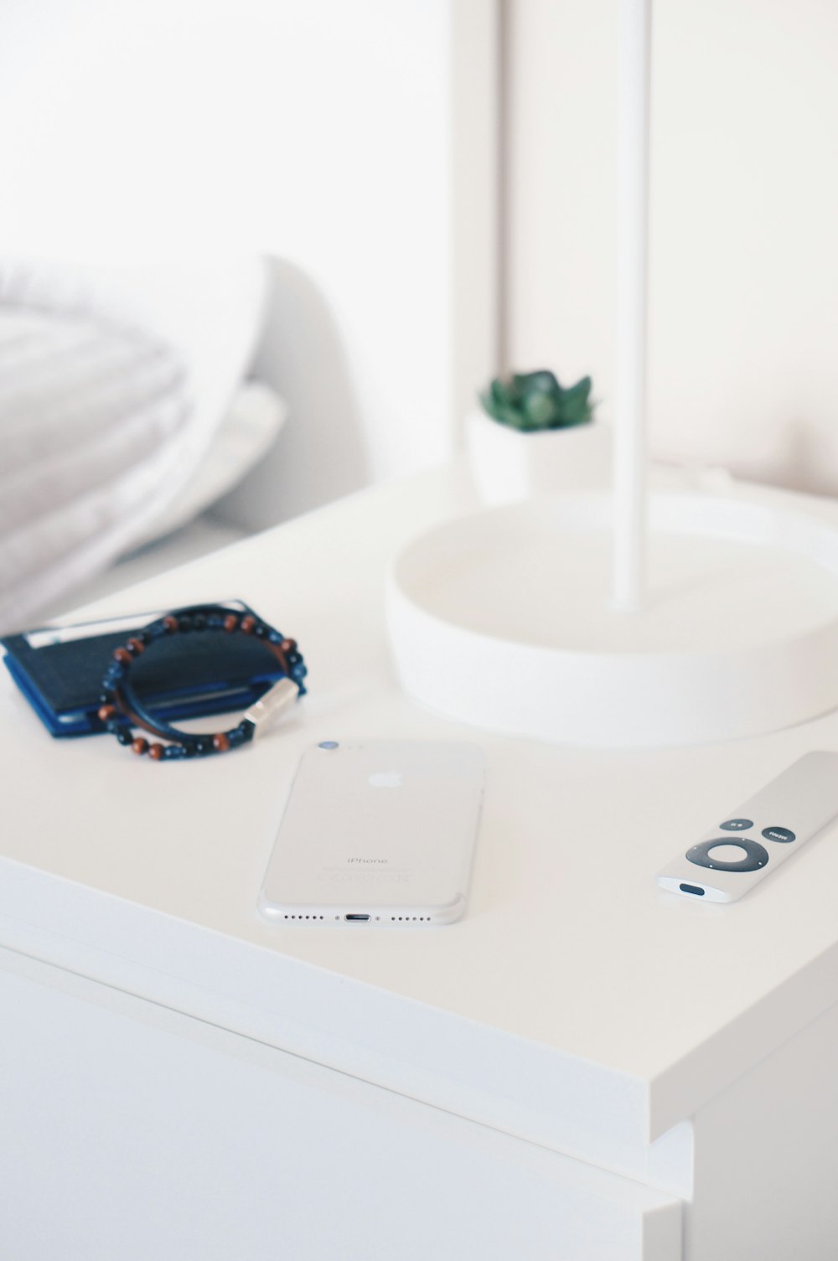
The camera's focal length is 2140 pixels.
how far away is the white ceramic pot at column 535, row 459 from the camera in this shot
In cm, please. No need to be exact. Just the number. 100
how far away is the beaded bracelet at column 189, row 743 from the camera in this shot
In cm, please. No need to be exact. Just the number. 77
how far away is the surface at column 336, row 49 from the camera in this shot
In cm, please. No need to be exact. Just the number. 116
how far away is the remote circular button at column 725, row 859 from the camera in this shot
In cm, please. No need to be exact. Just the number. 69
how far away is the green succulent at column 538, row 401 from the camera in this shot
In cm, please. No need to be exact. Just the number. 101
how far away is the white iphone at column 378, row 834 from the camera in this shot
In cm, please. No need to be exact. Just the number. 71
